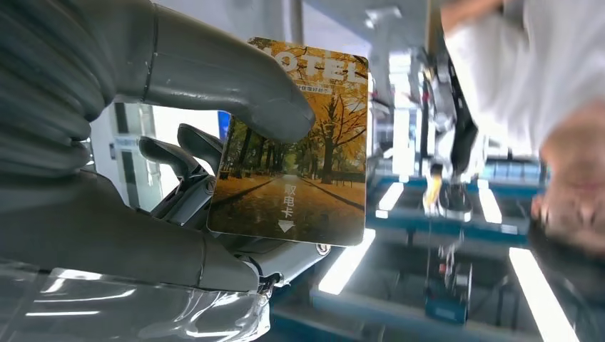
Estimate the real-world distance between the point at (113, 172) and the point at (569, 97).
Approx. 385cm
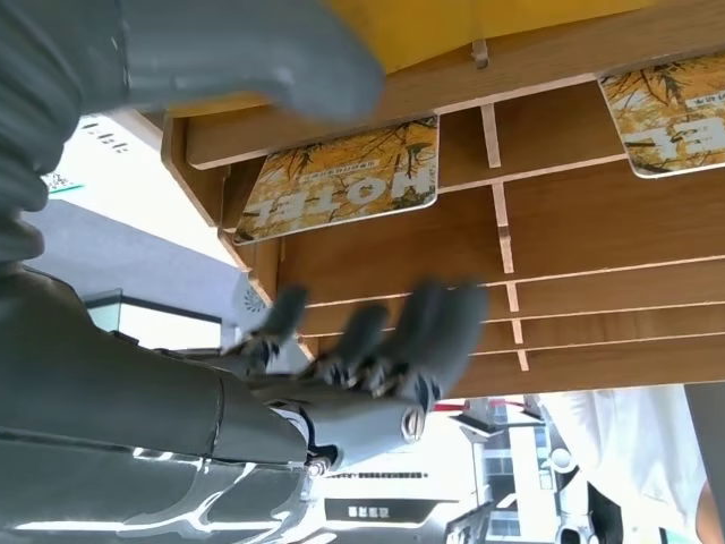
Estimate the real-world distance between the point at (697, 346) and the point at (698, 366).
Approx. 1cm
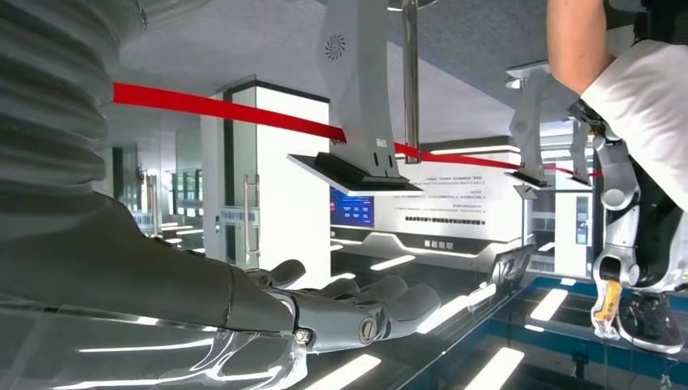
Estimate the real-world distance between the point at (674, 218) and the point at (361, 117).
Approx. 133cm
